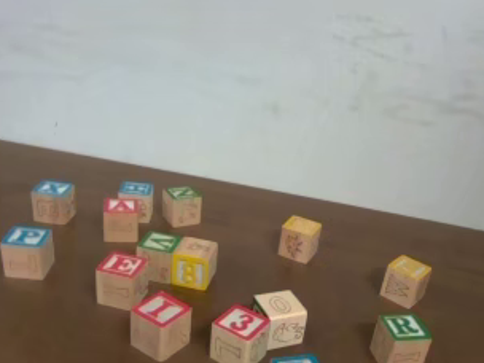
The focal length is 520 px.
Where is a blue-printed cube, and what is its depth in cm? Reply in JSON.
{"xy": [29, 245], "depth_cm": 39.7}
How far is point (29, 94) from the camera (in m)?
0.623
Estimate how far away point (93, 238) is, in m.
0.482
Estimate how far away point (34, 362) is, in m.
0.335
